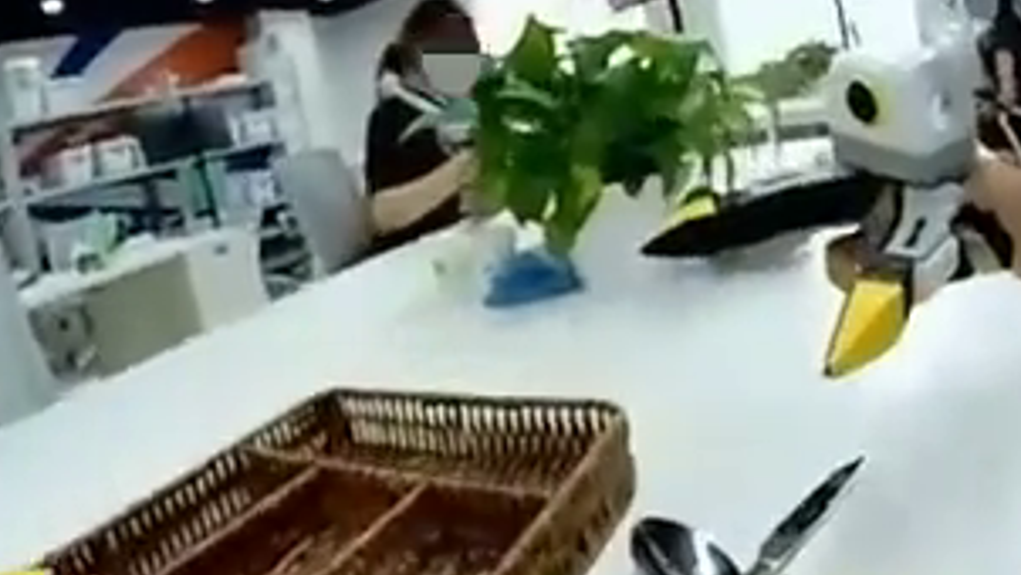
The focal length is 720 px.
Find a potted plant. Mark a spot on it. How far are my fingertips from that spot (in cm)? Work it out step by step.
Where the fingertips would meet: at (448, 521), depth ~ 12.4 cm
Potted plant: at (600, 113), depth ~ 70.7 cm
Forward = object depth - fingertip depth = 70.7 - 12.4 = 58.3 cm
Right of the fingertips ~ 14.2 cm
Down from the fingertips ~ -18.5 cm
Straight-line distance = sqrt(forward**2 + right**2 + down**2) = sqrt(58.3**2 + 14.2**2 + (-18.5)**2) = 62.8 cm
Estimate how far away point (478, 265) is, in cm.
91.9
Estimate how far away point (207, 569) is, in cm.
33.7
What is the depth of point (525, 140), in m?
0.750
